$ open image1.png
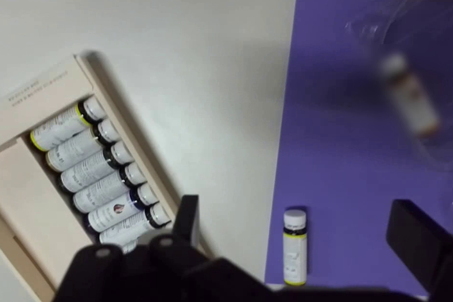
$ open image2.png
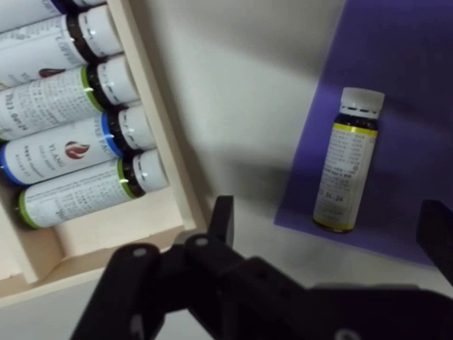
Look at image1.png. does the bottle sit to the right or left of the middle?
left
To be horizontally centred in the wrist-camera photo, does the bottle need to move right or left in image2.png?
left
